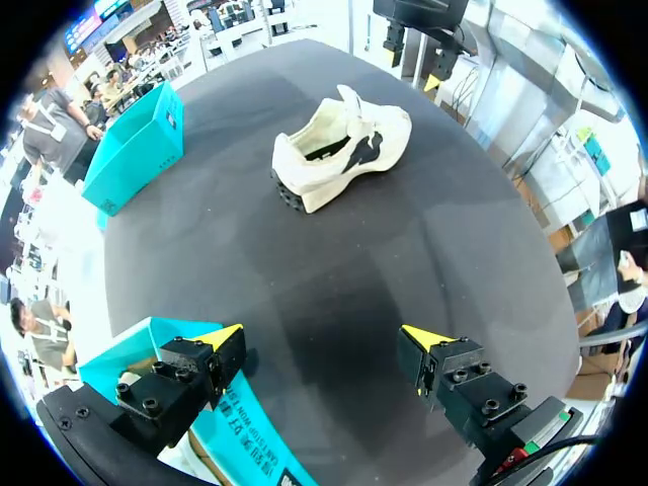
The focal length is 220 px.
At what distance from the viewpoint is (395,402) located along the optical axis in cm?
22.8

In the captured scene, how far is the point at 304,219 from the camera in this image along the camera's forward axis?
328 mm

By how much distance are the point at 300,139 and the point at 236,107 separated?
0.353m

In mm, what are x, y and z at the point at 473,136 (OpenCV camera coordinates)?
(601, -445, 609)

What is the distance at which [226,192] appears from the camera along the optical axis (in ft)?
1.177

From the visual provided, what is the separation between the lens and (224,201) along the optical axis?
0.352 meters

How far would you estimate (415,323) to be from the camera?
0.867 feet

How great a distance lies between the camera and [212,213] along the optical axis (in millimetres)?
347

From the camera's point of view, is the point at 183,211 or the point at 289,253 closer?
the point at 289,253

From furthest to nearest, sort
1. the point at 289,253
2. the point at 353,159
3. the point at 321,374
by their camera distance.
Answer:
the point at 289,253
the point at 353,159
the point at 321,374

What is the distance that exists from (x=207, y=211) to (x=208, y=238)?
57 mm

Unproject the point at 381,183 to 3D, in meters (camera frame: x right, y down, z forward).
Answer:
(0.099, -0.108, 0.340)

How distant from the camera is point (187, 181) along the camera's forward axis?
0.382 m

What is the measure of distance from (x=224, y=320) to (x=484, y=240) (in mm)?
443

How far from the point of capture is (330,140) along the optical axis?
306 mm

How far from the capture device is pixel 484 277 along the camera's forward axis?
274 mm

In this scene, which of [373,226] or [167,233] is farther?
[167,233]

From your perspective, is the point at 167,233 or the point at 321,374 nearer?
the point at 321,374

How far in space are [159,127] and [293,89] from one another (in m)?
0.361

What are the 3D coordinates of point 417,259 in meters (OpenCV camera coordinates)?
(0.140, 0.017, 0.294)

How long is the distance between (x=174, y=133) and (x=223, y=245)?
14.31 inches

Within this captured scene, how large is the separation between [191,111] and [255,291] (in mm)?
633

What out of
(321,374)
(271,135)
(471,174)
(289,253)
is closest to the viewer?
(321,374)
